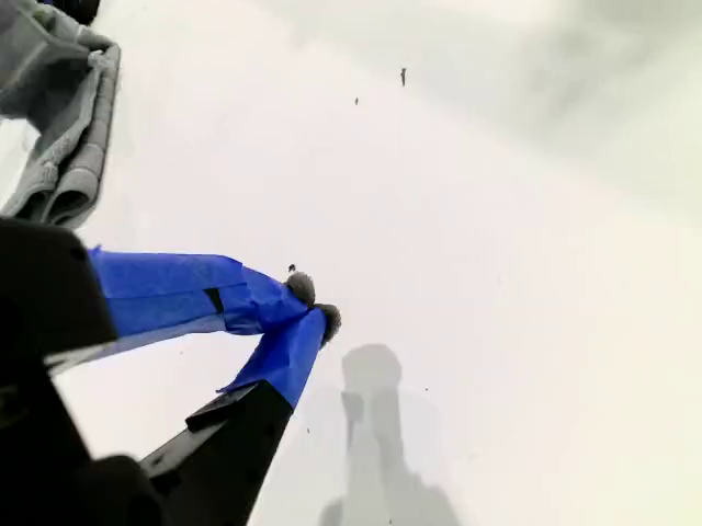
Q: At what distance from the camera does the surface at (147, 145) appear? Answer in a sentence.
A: Seen from the camera, the surface at (147, 145) lies at a depth of 13.2 in.
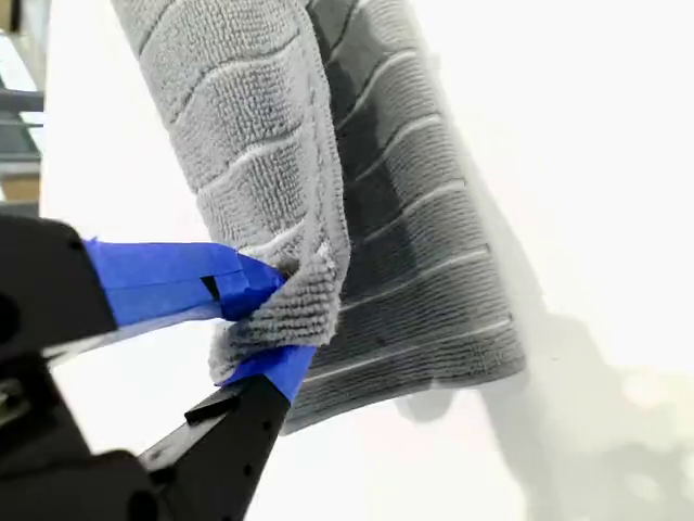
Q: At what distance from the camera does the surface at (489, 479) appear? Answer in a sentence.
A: Seen from the camera, the surface at (489, 479) lies at a depth of 8.0 in.
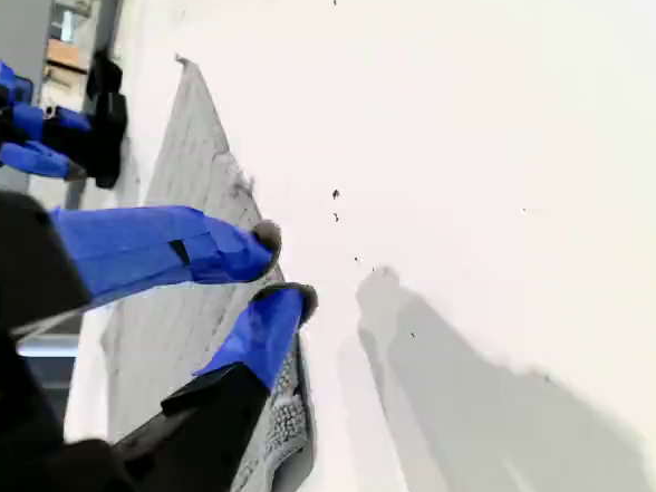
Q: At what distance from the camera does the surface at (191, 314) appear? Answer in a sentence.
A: Seen from the camera, the surface at (191, 314) lies at a depth of 12.2 in.
